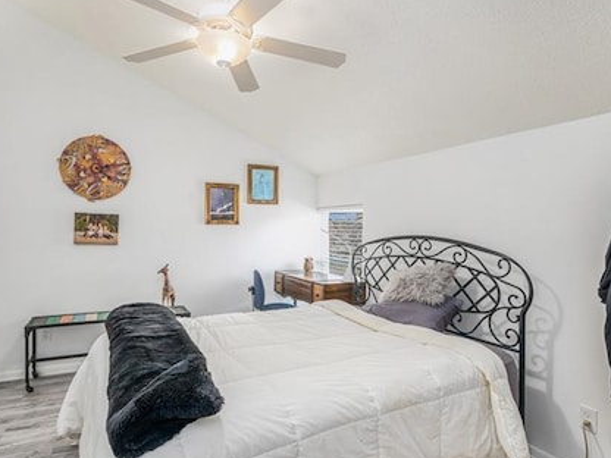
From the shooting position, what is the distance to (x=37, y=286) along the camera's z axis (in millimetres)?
3212

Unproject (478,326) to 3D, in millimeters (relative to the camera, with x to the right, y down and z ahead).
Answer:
(1151, 659, 2606)

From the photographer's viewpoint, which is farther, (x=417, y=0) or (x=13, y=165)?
(x=13, y=165)

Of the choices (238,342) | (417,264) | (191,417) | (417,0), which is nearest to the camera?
(191,417)

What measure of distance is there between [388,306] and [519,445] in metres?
1.08

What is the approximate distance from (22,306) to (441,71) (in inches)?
148

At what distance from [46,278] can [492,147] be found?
3777 mm

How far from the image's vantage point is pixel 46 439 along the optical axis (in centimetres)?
230

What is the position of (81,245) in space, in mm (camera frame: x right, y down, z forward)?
(-2107, 157, 3372)

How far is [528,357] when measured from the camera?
2.34 m

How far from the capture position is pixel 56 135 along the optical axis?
325cm

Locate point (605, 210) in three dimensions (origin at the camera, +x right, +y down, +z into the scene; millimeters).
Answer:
(1518, -95, 2002)

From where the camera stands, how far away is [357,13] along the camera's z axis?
1.95 m

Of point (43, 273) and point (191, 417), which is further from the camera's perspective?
point (43, 273)

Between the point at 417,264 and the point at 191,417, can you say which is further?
the point at 417,264

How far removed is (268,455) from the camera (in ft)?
4.12

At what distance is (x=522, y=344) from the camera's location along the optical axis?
2.28 metres

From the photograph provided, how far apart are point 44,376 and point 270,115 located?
3140 mm

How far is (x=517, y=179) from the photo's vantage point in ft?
7.87

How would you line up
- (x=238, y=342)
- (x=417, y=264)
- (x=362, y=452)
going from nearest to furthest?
1. (x=362, y=452)
2. (x=238, y=342)
3. (x=417, y=264)

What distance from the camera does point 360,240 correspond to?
3.98m

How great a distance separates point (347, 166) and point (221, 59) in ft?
7.90

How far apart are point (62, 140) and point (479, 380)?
3701 mm
